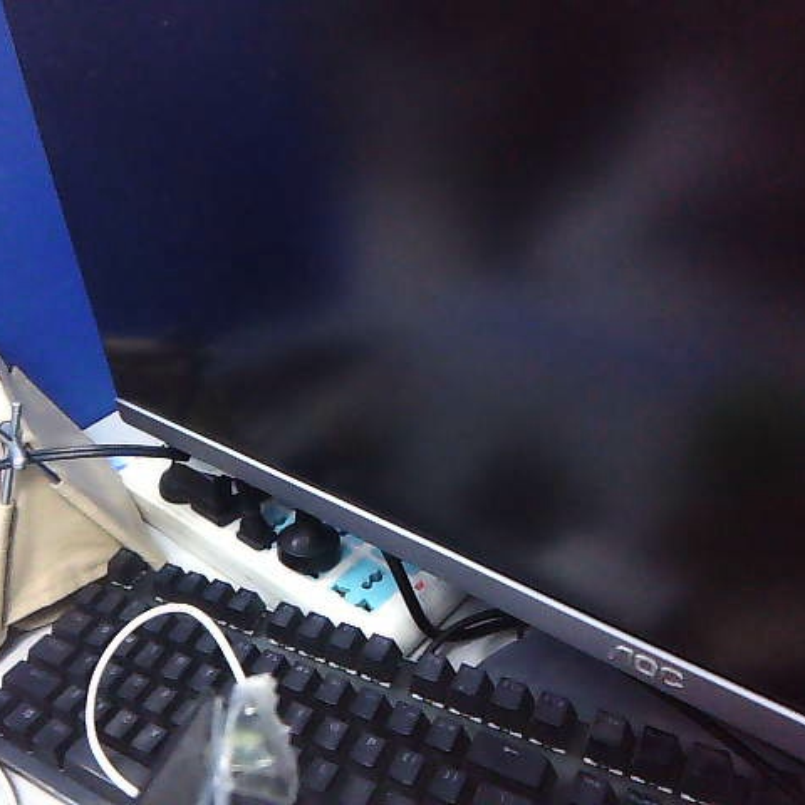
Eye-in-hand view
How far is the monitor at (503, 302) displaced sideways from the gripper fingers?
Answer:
6.6cm to the right
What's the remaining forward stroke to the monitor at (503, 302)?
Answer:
14.2cm
